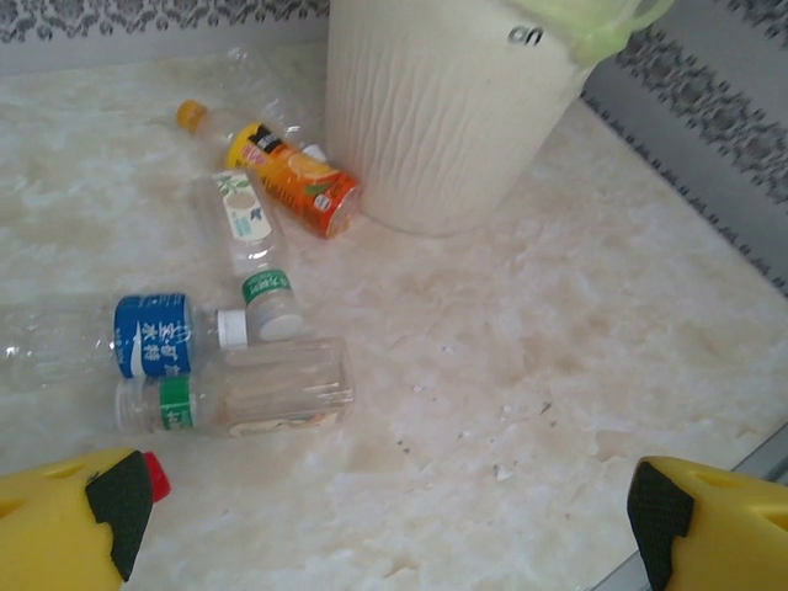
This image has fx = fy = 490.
**Question:** What's the sideways direction that gets the gripper clear of the white cap at pixel column 230, row 320?
**Answer:** right

**Question:** Which side of the frame should the bottle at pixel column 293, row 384 be slid toward to align with the gripper?
**Answer:** right

**Question:** moving the gripper 51 cm forward: do the fingertips end up short of the bottle?
**Answer:** no

